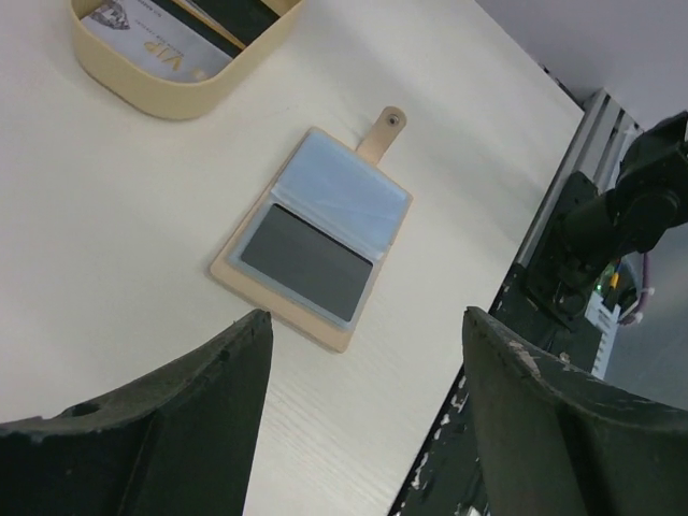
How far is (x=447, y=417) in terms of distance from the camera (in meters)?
0.331

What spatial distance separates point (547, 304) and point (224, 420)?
0.372 m

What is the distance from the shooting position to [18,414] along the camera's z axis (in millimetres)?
234

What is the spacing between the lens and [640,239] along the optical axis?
38.2 centimetres

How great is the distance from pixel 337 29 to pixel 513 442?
0.431m

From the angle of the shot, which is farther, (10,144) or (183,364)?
(10,144)

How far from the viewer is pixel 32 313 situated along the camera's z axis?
0.253 m

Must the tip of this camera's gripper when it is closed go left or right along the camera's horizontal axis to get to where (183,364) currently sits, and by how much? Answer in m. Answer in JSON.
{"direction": "left", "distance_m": 0.040}

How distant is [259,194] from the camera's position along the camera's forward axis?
0.338m

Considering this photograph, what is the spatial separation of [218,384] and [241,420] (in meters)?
0.021

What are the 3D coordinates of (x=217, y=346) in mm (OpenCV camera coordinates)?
(-29, 20, 108)

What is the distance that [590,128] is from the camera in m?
0.578

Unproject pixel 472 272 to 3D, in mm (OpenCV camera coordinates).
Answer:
(111, 13, 396)

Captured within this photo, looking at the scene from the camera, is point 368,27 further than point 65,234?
Yes

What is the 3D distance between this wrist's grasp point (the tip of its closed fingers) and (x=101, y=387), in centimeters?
17.7

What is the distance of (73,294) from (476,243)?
0.307 m

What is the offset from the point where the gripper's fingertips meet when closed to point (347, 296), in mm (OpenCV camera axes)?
(-4, 8, 177)

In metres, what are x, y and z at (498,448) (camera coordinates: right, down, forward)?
(0.035, 0.044, 0.104)

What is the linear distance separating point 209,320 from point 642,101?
65.2cm

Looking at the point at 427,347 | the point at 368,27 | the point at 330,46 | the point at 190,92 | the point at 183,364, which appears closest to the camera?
the point at 183,364

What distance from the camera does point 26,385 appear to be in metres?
0.240

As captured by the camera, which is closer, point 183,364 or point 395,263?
point 183,364

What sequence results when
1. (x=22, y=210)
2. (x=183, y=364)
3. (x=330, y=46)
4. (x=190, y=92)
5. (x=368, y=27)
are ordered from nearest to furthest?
(x=183, y=364) < (x=22, y=210) < (x=190, y=92) < (x=330, y=46) < (x=368, y=27)

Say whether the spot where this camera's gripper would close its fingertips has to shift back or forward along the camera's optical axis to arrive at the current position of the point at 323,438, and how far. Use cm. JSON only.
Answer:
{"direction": "forward", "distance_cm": 14.1}

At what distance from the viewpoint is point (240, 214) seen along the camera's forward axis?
1.066ft

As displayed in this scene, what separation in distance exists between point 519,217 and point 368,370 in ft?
0.773

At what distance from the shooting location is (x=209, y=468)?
91 millimetres
